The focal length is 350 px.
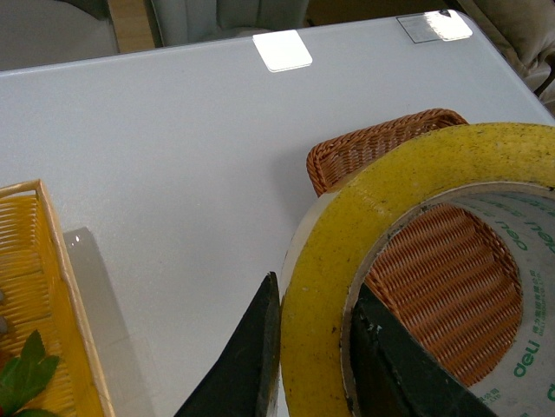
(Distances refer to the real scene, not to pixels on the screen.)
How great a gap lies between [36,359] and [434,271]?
1.357 feet

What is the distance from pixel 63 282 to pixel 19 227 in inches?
3.51

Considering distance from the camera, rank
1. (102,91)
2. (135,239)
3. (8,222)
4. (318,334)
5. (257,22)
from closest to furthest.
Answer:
(318,334) → (8,222) → (135,239) → (102,91) → (257,22)

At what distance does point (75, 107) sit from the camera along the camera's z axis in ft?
1.455

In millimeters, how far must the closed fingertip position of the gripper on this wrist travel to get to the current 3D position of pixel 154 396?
291

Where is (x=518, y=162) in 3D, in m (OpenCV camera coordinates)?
(0.060, -0.012, 0.085)

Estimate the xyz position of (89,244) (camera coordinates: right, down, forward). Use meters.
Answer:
(-0.202, 0.034, 0.370)

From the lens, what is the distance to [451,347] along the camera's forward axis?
37.0 centimetres

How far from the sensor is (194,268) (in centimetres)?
38.4

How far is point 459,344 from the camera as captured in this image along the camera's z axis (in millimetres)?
374

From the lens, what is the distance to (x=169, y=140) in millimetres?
451

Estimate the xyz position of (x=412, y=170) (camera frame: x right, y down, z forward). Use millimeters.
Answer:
(34, -10, 86)

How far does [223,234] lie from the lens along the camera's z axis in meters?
0.408

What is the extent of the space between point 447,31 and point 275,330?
0.786 metres

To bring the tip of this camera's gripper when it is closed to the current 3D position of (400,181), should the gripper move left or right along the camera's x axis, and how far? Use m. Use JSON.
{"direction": "right", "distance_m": 0.022}

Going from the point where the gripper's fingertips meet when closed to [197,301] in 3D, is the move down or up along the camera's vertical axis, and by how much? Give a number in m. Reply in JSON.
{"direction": "down", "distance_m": 0.073}

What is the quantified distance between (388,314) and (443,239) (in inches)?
15.59

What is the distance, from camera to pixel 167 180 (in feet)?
1.397

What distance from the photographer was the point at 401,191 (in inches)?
3.35

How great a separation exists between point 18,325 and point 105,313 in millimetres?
70

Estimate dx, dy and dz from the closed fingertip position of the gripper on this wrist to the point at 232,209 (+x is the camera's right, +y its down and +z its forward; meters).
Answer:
(-0.063, -0.025, 0.322)

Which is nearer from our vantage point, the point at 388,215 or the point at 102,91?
the point at 388,215

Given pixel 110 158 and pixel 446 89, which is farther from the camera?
pixel 446 89

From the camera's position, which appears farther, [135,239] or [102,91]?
[102,91]

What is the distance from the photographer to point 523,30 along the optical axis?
87.9cm

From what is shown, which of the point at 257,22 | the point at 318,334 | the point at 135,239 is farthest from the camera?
the point at 257,22

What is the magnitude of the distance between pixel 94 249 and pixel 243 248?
0.525 ft
